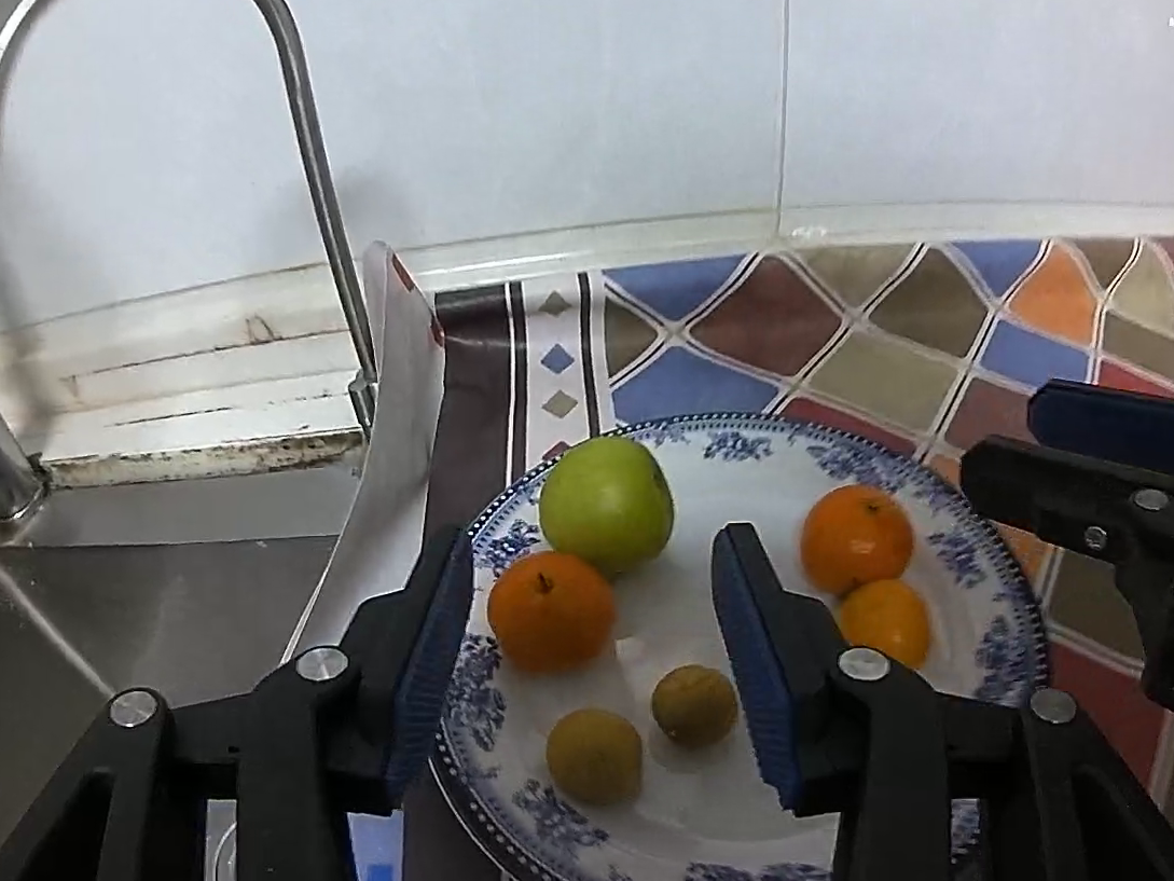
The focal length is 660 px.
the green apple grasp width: 4.6 centimeters
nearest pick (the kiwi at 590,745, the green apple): the kiwi
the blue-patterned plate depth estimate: 14.3 centimeters
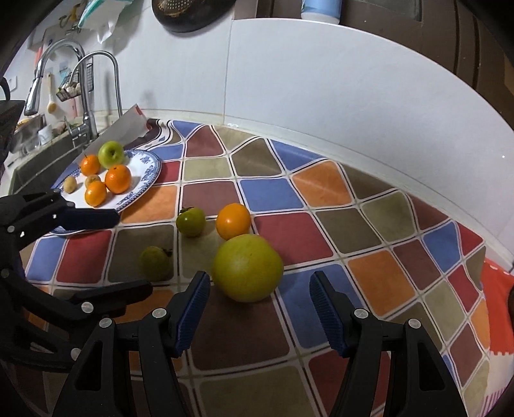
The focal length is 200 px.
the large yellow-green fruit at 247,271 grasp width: 4.7 centimeters
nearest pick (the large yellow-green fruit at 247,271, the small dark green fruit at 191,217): the large yellow-green fruit
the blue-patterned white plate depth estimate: 26.9 centimeters
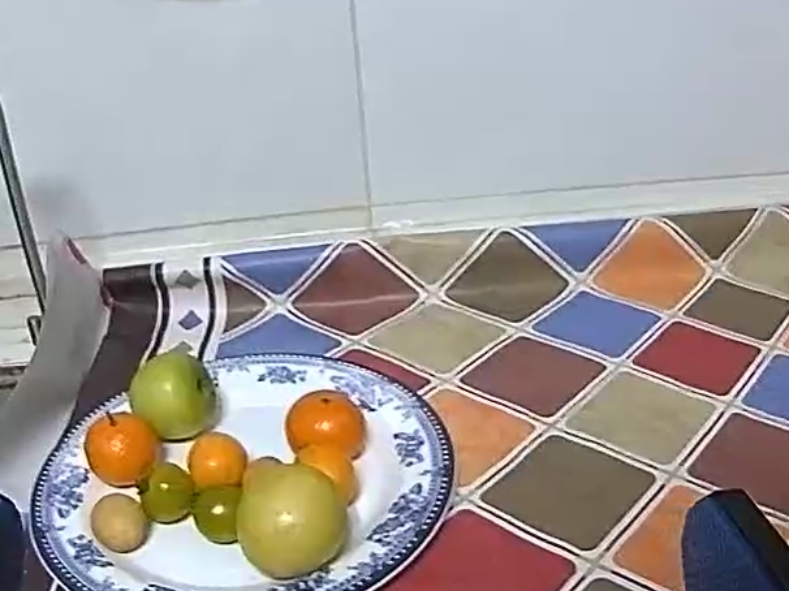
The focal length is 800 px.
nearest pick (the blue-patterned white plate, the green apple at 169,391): the blue-patterned white plate
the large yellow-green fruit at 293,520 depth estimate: 32.9 centimeters
